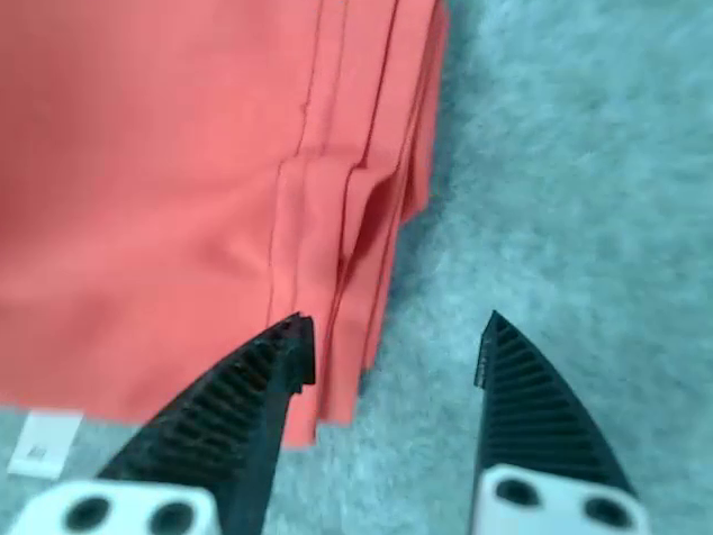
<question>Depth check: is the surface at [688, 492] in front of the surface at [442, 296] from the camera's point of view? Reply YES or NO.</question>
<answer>NO</answer>
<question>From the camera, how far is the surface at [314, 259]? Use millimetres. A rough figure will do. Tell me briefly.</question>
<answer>123 mm, roughly.</answer>
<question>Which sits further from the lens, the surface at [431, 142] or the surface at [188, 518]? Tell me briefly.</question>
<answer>The surface at [431, 142] is farther.</answer>
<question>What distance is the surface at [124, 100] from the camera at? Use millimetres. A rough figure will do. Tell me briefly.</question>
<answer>Maybe 125 mm.</answer>
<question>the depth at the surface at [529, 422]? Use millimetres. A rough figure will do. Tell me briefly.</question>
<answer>I'd say 97 mm.</answer>
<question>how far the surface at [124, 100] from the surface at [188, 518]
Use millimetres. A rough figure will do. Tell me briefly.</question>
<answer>98 mm or so.</answer>
